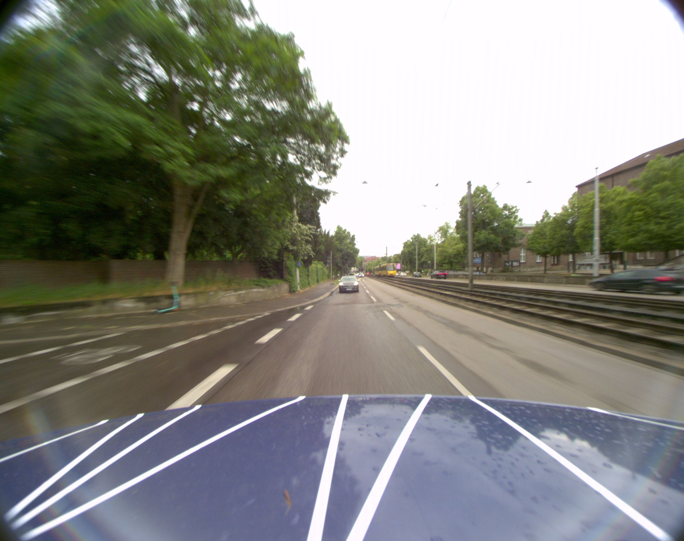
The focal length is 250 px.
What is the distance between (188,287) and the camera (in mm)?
11656

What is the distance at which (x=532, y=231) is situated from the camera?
45.5m

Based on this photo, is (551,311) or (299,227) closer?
(551,311)

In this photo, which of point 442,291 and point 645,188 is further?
point 645,188

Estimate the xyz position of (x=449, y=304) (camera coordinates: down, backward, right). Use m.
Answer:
(1.68, -12.23, 5.42)

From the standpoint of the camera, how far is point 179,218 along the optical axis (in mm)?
11353

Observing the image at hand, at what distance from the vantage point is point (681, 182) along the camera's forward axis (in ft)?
74.5

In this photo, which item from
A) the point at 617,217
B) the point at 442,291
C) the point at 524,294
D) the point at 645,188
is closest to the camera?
the point at 524,294

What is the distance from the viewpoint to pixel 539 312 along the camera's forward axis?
899 cm

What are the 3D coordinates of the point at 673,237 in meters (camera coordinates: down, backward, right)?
(-2.90, -21.29, 29.44)

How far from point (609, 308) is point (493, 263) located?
4200 centimetres

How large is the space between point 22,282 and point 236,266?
30.8ft

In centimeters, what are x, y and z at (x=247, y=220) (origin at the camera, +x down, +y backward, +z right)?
(-321, -1606, -613)

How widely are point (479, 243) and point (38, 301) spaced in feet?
149

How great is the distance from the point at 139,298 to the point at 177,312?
1568 mm

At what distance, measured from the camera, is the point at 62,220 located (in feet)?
33.0

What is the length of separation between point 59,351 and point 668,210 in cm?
4040

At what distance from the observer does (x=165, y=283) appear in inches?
430

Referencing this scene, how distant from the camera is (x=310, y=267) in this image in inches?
1096

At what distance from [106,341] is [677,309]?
734 inches

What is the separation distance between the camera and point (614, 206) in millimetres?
24635

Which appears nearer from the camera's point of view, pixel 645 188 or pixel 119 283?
pixel 119 283

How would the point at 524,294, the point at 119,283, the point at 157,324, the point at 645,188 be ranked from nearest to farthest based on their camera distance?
the point at 157,324
the point at 119,283
the point at 524,294
the point at 645,188
